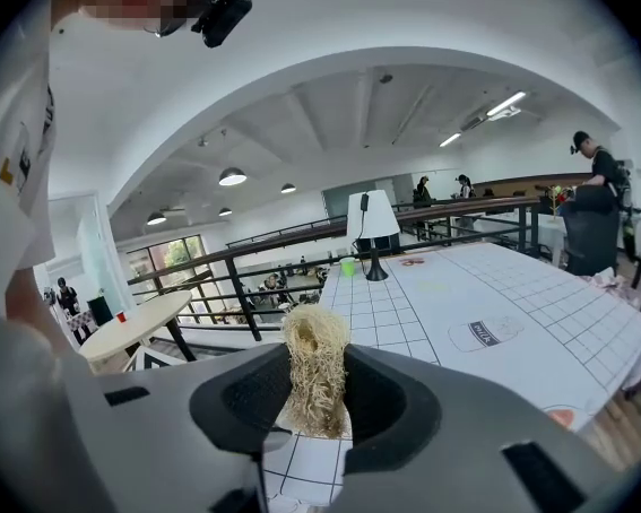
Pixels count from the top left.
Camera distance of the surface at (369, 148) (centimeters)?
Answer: 380.5 cm.
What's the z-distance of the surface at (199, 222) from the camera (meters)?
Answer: 3.278 m.
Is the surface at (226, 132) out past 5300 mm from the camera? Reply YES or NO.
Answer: NO.
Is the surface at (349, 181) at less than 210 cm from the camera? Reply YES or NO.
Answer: NO.
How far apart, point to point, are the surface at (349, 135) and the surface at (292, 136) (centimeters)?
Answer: 133.0 cm.
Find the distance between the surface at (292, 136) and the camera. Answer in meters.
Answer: 2.898 m.
